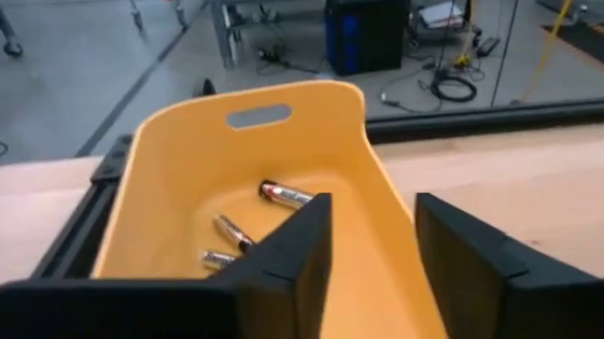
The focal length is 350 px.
Question: how far r the fingers from the yellow bin at (177, 183)
Use cm.
Answer: ~16.7 cm

